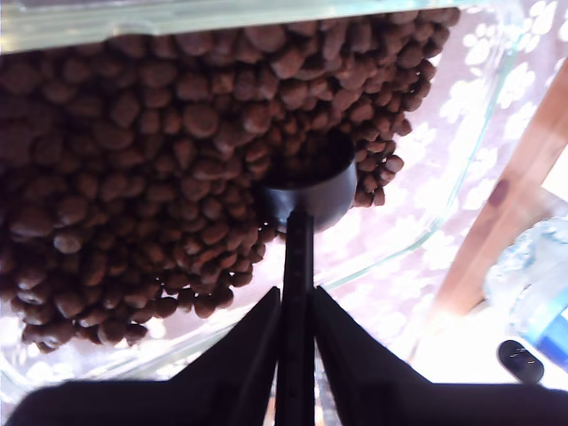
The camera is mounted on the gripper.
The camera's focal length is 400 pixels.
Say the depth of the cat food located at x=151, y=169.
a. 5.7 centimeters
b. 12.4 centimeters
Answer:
b
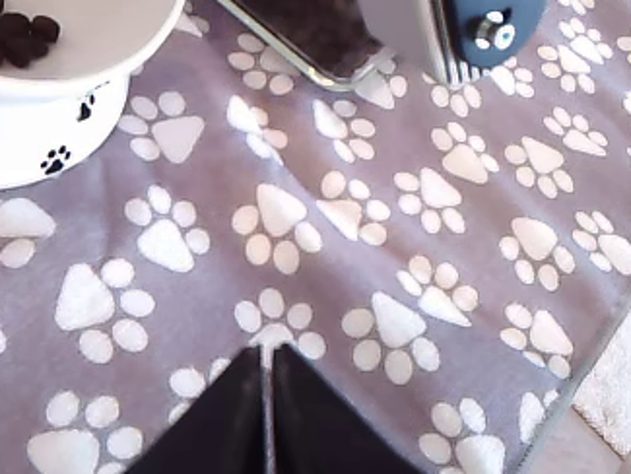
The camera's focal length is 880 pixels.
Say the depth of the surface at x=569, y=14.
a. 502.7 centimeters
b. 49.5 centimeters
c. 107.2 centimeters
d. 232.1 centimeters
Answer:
b
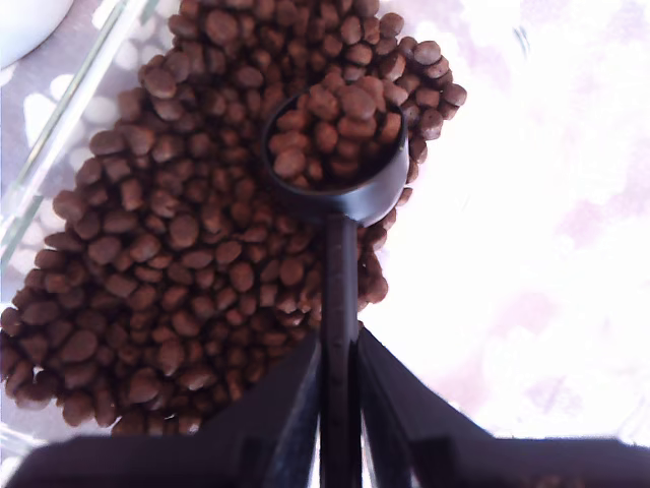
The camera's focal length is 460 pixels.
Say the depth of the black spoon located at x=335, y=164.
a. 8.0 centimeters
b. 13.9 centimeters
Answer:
b
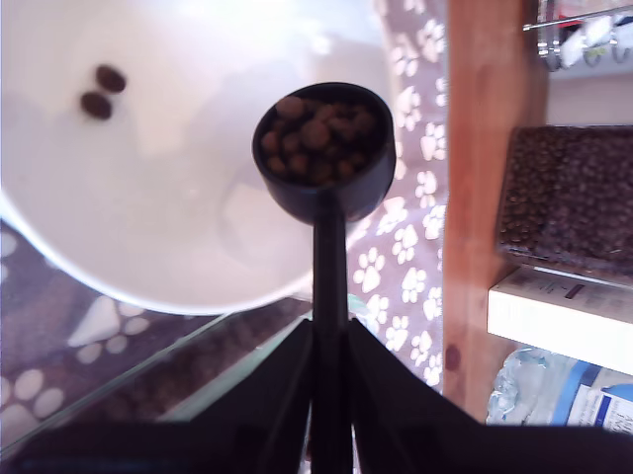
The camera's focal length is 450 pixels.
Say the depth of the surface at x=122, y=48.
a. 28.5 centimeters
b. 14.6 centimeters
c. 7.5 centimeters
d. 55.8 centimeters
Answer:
b
